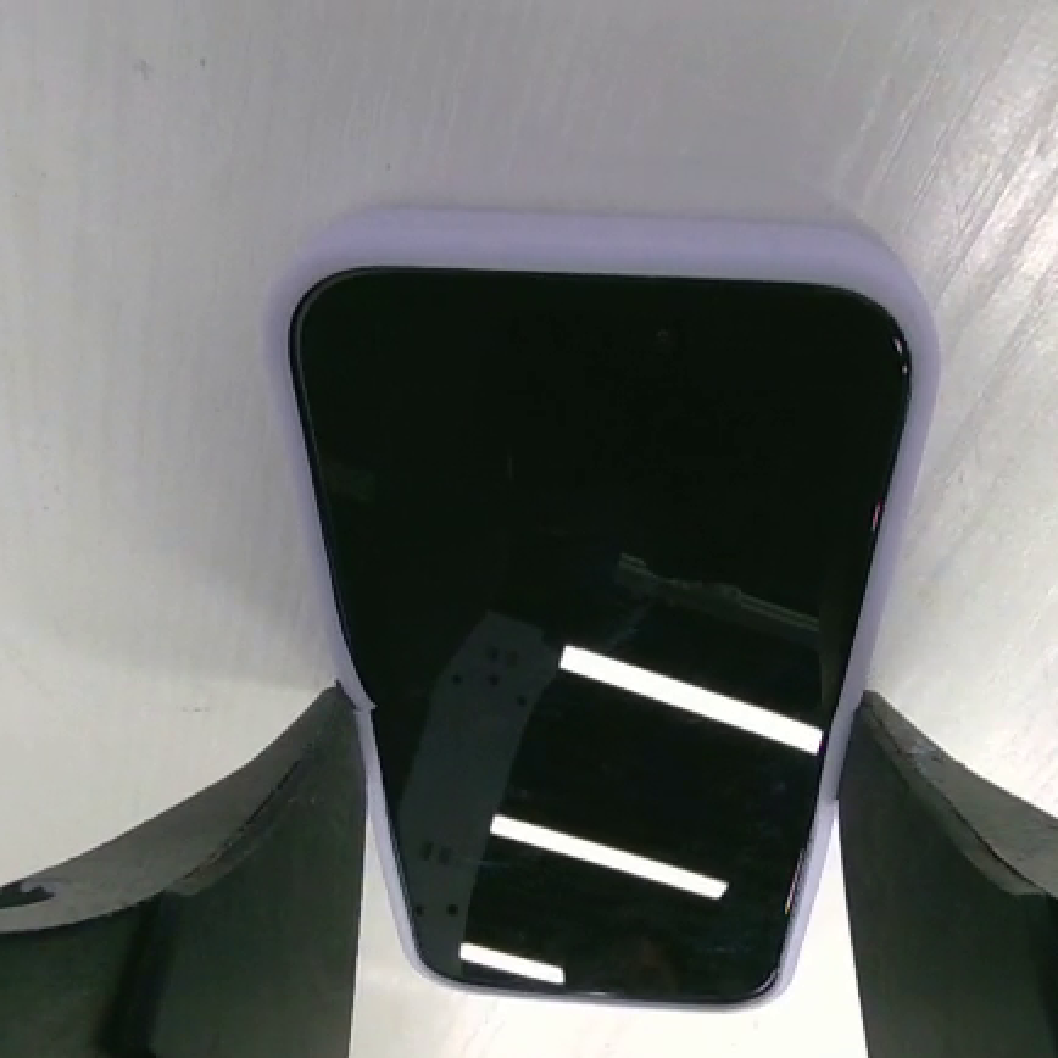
The camera is separated from the phone seen at (600,537) by 4.6 inches.
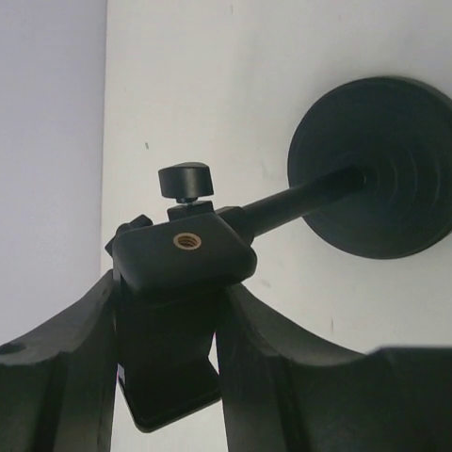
The camera is separated from the small round knob seen at (185,180) by 5.8 inches.
